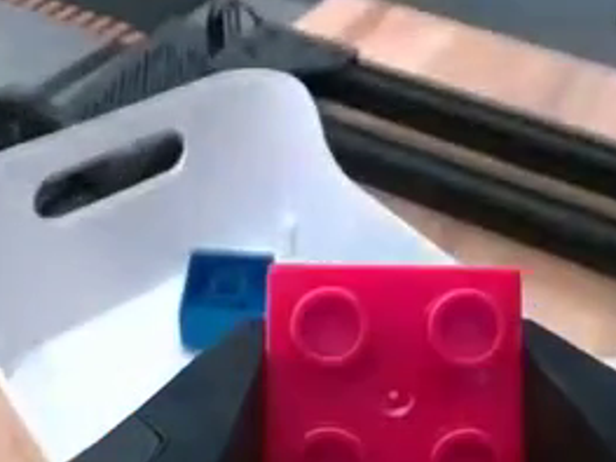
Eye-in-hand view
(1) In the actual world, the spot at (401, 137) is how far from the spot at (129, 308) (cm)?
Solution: 15.7cm
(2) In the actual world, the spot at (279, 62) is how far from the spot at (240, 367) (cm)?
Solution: 32.4cm
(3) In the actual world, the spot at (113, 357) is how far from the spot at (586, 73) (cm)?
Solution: 31.6cm
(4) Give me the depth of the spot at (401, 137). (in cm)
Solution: 37.1cm
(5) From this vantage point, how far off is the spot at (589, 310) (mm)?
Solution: 320mm
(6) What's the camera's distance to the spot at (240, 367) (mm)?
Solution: 88mm
